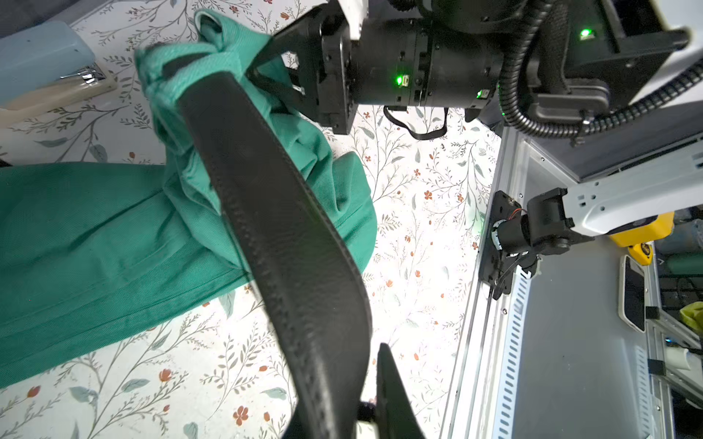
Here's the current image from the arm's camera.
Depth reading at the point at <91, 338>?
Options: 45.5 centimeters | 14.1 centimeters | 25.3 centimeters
25.3 centimeters

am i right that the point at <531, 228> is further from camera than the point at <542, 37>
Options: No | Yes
Yes

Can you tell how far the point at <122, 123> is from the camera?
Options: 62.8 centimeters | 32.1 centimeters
32.1 centimeters

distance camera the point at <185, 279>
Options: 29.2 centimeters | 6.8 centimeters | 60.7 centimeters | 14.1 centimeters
29.2 centimeters

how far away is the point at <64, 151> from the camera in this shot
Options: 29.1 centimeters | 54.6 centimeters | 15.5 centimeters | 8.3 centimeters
29.1 centimeters

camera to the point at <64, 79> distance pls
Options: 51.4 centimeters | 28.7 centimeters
28.7 centimeters

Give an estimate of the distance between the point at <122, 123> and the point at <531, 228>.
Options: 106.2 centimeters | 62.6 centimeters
62.6 centimeters

